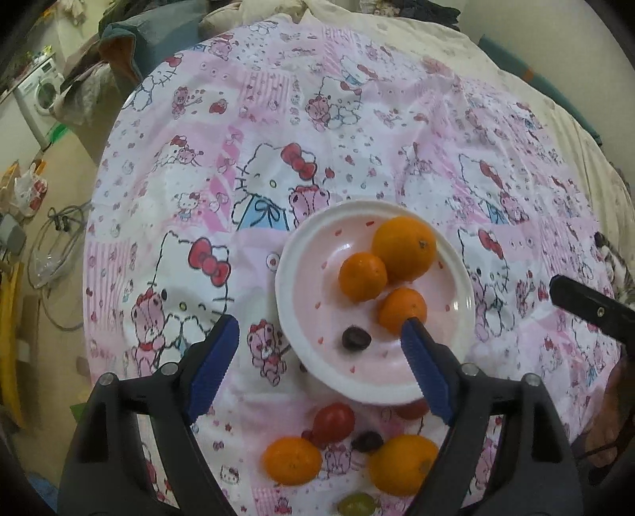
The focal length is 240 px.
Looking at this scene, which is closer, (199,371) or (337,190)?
(199,371)

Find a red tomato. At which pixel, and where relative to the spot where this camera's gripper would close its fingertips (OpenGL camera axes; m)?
(333,422), offset (0.012, -0.093, -0.023)

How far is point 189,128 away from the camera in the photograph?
10.27 inches

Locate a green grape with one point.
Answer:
(357,504)

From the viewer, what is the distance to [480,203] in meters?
0.293

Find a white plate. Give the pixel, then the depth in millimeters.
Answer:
(289, 301), 191 millimeters

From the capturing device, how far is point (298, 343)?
0.174 meters

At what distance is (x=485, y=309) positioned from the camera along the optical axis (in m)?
0.227

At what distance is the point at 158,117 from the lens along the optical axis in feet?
0.794

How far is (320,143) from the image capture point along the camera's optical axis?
0.297 m

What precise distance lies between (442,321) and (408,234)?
100 millimetres

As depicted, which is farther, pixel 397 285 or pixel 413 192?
pixel 413 192

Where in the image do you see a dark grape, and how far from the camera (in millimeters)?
(356, 337), 192 millimeters

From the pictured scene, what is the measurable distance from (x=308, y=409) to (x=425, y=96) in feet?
1.708

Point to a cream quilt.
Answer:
(436, 35)

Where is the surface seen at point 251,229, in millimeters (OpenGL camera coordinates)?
(-63, 23, -222)

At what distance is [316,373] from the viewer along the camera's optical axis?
0.162m

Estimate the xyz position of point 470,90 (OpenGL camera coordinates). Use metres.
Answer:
(0.426, 0.462, -0.473)

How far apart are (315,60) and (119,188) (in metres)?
0.404

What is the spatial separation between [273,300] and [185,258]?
0.086 metres

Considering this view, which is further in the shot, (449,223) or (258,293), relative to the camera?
(449,223)

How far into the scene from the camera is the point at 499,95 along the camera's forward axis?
0.527 m
